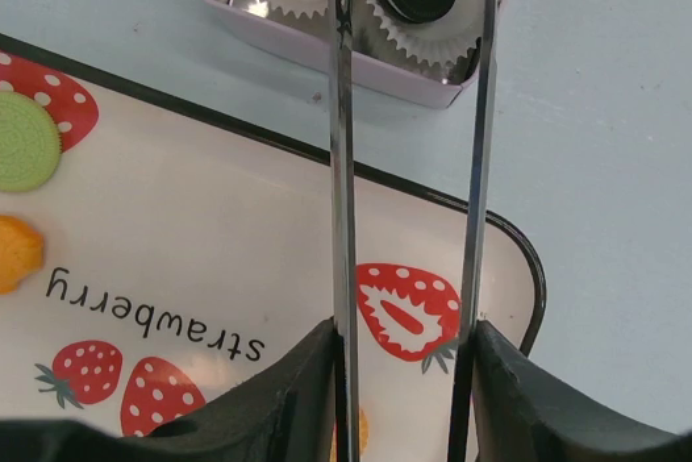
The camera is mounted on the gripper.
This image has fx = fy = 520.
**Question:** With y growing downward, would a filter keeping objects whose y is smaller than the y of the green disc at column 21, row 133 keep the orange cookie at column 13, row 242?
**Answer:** no

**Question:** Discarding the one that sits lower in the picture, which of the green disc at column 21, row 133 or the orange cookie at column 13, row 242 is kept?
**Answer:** the green disc

